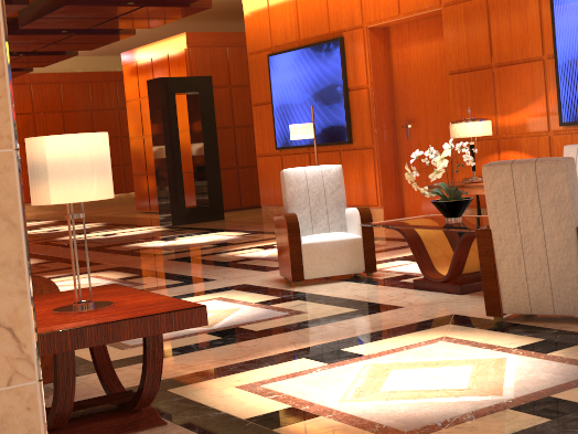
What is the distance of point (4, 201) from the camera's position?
2547 millimetres

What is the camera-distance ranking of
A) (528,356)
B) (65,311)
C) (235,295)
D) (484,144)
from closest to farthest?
(65,311) → (528,356) → (235,295) → (484,144)

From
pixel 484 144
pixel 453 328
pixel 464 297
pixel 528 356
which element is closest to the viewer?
pixel 528 356

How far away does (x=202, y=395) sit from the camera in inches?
187

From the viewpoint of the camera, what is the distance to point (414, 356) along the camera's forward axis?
5.11 meters

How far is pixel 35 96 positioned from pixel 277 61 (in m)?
14.2

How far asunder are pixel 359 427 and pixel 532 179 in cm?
211

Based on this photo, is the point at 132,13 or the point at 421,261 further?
the point at 132,13

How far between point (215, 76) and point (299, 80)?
530 centimetres

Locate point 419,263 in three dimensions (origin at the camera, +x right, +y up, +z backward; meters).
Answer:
(0.99, -0.35, -7.33)

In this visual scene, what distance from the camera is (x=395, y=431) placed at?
384 centimetres

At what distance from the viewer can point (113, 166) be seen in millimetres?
28296

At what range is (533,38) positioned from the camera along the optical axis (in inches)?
400

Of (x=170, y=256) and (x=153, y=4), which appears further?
(x=153, y=4)

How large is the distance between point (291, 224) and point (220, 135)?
11.4 metres

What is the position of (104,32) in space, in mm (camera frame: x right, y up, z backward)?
(-3072, 3083, -16579)

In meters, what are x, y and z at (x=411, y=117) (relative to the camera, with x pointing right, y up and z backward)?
(1.61, 1.30, -12.69)

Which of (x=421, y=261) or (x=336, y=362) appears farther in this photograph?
(x=421, y=261)

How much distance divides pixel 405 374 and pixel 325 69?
9249 mm

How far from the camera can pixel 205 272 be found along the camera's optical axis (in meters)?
9.71

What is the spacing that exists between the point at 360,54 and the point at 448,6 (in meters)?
1.86

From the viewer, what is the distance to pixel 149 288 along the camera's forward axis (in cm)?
887

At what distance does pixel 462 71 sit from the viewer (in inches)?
442
